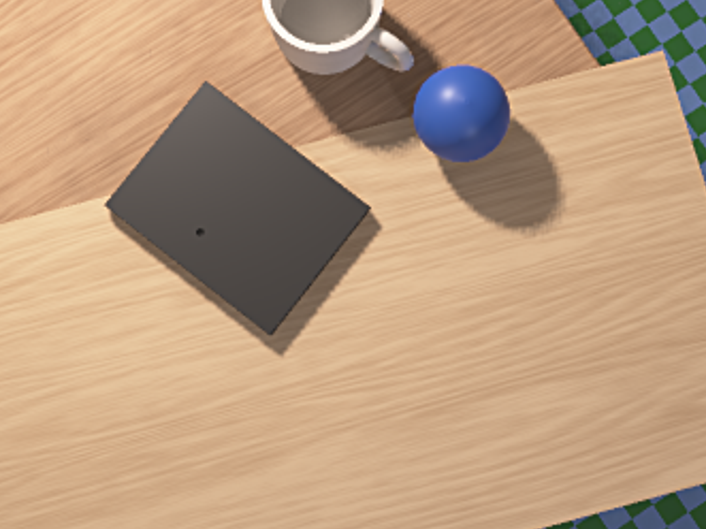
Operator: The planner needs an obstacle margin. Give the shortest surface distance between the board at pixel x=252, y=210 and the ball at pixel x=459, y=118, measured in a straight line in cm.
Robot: 5.4 cm
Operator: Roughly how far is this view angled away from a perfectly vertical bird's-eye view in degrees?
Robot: 6 deg
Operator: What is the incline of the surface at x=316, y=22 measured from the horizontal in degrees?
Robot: 0 deg
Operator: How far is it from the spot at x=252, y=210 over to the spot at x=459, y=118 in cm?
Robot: 15.0 cm
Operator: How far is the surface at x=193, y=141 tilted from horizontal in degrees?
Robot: 0 deg
